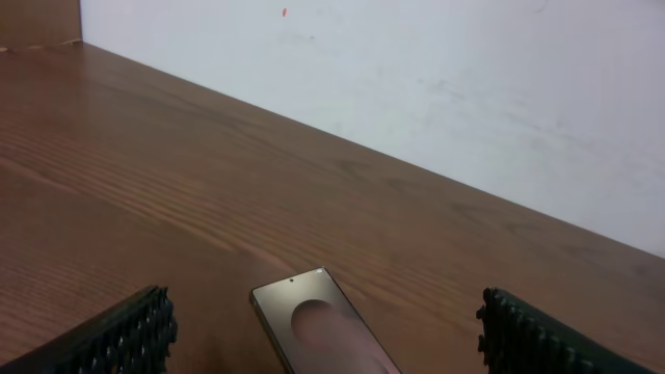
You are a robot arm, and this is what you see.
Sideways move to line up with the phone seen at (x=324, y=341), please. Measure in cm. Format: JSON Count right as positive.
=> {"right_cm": -0.8}
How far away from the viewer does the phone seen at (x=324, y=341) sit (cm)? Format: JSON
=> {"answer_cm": 26.0}
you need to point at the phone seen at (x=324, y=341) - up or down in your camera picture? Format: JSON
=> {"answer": "down"}
